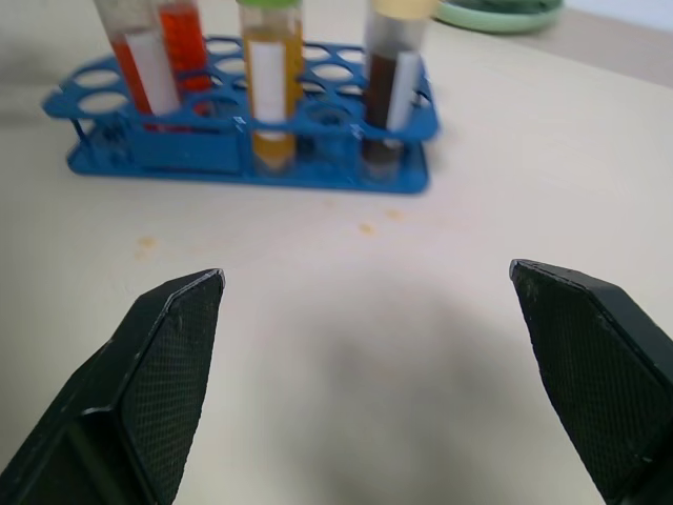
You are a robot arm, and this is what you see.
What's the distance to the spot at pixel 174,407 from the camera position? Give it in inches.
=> 2.8in
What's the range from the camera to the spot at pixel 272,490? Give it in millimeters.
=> 146mm
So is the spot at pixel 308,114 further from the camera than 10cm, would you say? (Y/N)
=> Y
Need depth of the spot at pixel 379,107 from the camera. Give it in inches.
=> 9.2in
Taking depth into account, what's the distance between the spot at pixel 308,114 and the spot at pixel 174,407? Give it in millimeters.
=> 213mm
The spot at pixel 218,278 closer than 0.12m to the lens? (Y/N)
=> Y
